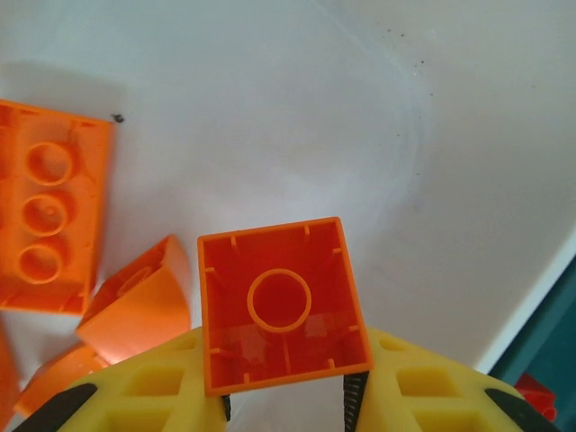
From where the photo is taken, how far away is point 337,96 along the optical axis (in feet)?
0.418

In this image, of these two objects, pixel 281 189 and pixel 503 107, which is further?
pixel 281 189

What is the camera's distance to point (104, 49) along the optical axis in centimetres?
10.9

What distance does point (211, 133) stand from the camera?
4.86 inches

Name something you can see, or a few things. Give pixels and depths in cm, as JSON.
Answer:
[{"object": "white tub", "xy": [270, 90], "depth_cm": 12.4}, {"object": "square orange brick", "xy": [283, 306], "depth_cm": 8.3}]

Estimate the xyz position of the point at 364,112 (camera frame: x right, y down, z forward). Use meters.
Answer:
(0.029, -0.038, 0.129)

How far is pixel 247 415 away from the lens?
15.1 centimetres

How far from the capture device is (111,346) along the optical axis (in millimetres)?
102

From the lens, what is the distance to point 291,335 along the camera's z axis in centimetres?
7.4

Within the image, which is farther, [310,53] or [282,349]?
[310,53]

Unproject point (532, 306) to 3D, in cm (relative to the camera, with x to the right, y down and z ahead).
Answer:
(6.4, 2.3, 9.0)

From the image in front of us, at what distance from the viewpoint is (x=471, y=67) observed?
0.108 metres

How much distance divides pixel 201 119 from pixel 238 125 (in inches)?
0.51

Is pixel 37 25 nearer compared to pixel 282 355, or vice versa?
pixel 282 355

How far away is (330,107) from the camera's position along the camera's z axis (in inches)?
5.06

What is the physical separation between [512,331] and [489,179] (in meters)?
0.047

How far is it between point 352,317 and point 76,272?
0.311ft

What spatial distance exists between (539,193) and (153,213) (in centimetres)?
12.1
